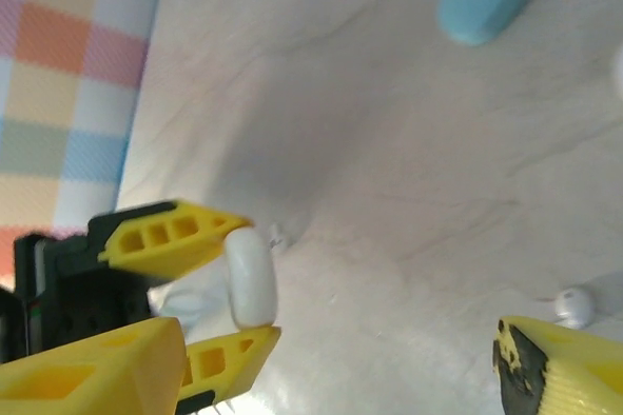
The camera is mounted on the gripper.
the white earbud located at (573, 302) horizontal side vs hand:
right
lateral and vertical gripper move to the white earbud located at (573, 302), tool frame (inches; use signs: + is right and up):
[4.7, -2.8]
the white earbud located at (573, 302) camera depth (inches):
8.1
